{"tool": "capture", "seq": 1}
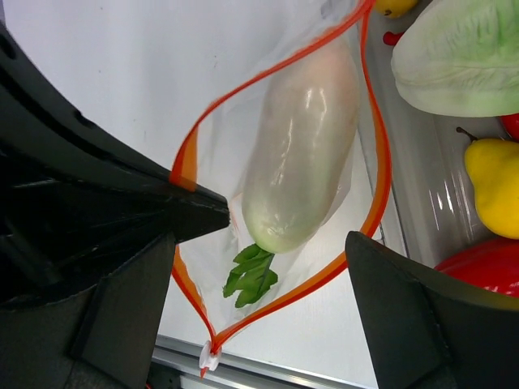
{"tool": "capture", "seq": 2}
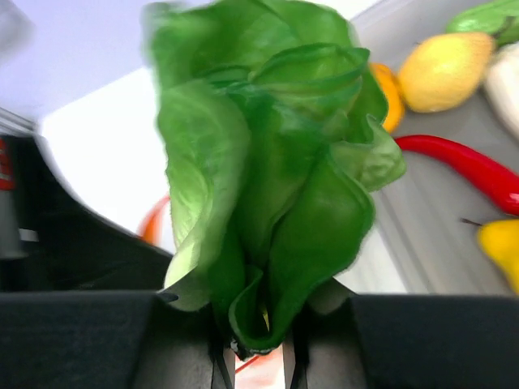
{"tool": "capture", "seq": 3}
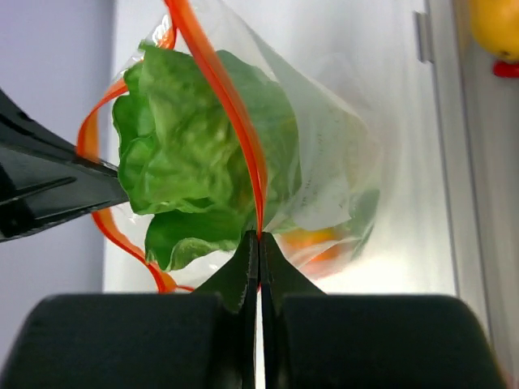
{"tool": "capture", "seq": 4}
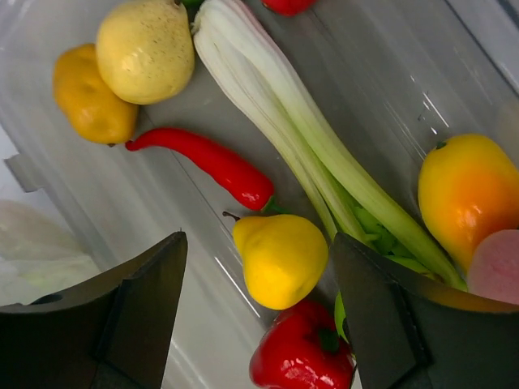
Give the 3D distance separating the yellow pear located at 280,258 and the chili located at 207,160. About 108 mm apart.
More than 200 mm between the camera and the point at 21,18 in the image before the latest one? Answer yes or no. Yes
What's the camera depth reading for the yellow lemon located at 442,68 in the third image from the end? About 301 mm.
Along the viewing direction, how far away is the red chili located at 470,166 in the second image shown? Estimated at 305 mm.
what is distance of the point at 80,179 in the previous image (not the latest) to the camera I'd estimate 190 mm.
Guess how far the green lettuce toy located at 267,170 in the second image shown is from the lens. 82 mm or so.
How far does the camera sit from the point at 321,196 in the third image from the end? Approximately 78 mm.
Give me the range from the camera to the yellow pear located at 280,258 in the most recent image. Roughly 226 mm from the viewpoint.
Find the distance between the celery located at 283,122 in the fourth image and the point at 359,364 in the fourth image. I get 177 mm.
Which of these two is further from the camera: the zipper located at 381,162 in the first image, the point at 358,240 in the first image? The zipper located at 381,162 in the first image is further away.
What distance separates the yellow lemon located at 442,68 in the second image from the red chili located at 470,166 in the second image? About 98 mm, straight-line.
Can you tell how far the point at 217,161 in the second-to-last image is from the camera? 144 mm.
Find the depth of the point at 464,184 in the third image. It's 276 mm away.
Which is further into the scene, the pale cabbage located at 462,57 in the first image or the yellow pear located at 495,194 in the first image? My answer is the yellow pear.
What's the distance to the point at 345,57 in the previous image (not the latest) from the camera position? Somewhere near 344 mm.
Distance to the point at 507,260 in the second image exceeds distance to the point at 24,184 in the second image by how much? Approximately 127 mm.
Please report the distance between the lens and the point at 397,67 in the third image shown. Maybe 311 mm.
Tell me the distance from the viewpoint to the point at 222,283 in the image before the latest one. Roughly 86 mm from the viewpoint.
